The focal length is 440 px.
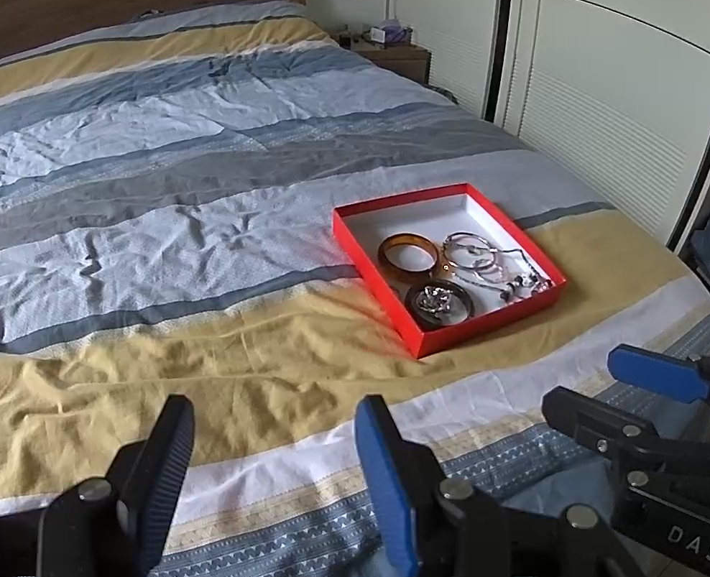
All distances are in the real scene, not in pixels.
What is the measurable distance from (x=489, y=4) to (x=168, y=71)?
1230 mm

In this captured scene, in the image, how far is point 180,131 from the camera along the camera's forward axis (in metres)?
0.759

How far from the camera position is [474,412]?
0.365 metres

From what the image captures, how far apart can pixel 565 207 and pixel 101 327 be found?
2.166 feet

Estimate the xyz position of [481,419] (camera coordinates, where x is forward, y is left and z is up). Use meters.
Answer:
(0.356, -0.110, -0.110)

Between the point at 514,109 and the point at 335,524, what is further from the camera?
the point at 514,109

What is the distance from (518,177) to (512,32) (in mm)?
1114

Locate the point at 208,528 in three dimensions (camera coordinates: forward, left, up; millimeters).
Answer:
(256, 93, -164)

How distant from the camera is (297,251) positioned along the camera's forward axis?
1.642 feet

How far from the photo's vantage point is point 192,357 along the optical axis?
381 millimetres

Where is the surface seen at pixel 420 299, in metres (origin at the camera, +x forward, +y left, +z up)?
(0.464, -0.070, -0.011)

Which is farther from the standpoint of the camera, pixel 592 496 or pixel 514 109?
pixel 514 109

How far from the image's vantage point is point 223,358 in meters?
0.386

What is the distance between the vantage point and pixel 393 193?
2.000ft

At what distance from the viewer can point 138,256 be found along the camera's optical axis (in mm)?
474

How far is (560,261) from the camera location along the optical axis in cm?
53.1

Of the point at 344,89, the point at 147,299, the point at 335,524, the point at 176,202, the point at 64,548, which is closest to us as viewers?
the point at 64,548

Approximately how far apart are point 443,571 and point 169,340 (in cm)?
37.1

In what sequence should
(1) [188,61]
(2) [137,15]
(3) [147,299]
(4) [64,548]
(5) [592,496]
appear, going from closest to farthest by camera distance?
(4) [64,548]
(5) [592,496]
(3) [147,299]
(1) [188,61]
(2) [137,15]

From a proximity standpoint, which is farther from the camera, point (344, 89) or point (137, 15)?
point (137, 15)

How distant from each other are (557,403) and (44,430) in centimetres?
37.0

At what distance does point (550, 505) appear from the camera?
11.65 inches

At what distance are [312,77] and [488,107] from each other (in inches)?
36.75
